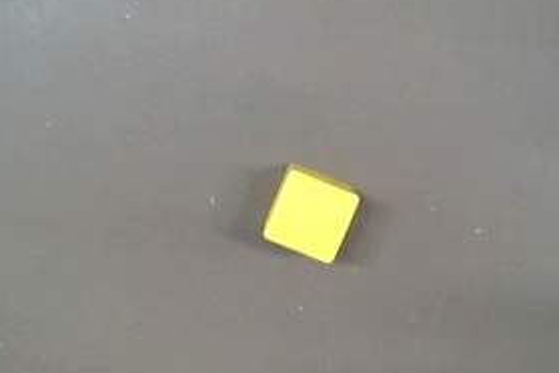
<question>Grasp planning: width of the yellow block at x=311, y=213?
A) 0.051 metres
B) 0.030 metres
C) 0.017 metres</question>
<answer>A</answer>
